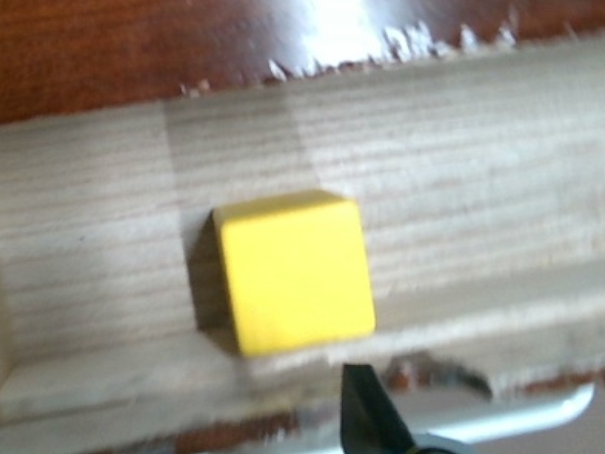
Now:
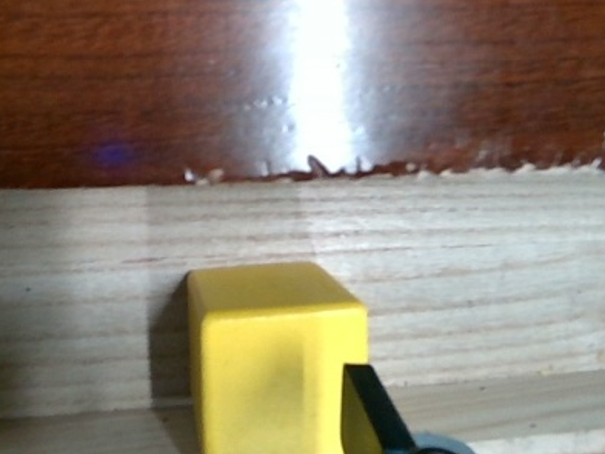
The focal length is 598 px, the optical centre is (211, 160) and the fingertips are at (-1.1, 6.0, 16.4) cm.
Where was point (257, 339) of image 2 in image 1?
[269, 237]
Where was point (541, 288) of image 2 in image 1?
[528, 190]
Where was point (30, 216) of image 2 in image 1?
[76, 176]
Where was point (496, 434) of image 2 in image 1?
[495, 312]
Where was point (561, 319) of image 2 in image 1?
[552, 215]
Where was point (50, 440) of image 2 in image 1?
[116, 357]
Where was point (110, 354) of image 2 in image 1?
[156, 286]
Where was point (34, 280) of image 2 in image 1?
[86, 230]
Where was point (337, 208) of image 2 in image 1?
[333, 139]
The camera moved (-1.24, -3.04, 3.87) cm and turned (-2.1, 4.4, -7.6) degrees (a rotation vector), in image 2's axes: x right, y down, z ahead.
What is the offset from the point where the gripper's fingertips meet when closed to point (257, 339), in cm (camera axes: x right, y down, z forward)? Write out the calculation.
Match in image 1: (269, 237)
Lens distortion: small
Corrected for the turn = (269, 237) rotated by (2.1, -4.4, 7.6) degrees = (214, 219)
Parallax in y = 219 − 339 = -120 px
Pixels from centre = 219 − 160 = 59 px
Depth = (focal length × move down − pixels from centre × move ahead) ÷ parallax = (598 × (-3.04) − 59 × 3.87) ÷ (-120) = (-1817.92 − 228.33) ÷ (-120) = -2046.25 ÷ (-120) = 17.1 cm
Right of the camera = (x − centre x) × depth ÷ focal length = (257 − 211) × 17.1 ÷ 598 = 1.3 cm
Down from the camera = (y − centre y) × depth ÷ focal length = (339 − 160) × 17.1 ÷ 598 = 5.1 cm
Offset = (right, down, depth) − fingertips = (1.3, 5.1, 17.1) − (-1.1, 6.0, 16.4) = (2.4, -0.9, 0.7) cm
Between the fingers? maybe
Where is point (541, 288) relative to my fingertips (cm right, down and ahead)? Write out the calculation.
Match in image 1: (528, 190)
Lens distortion: small
Corrected for the turn = (528, 190) rotated by (2.1, -4.4, 7.6) degrees = (466, 205)
Parallax in y = 205 − 288 = -83 px
Pixels from centre = 205 − 160 = 45 px
Depth = (focal length × move down − pixels from centre × move ahead) ÷ parallax = (598 × (-3.04) − 45 × 3.87) ÷ (-83) = (-1817.92 − 174.15) ÷ (-83) = -1992.07 ÷ (-83) = 24.0 cm
Right of the camera ≈ 13.4 cm
Down from the camera ≈ 5.2 cm
Offset = (right, down, depth) − fingertips = (13.4, 5.2, 24.0) − (-1.1, 6.0, 16.4) = (14.5, -0.8, 7.6) cm
Between the fingers? no
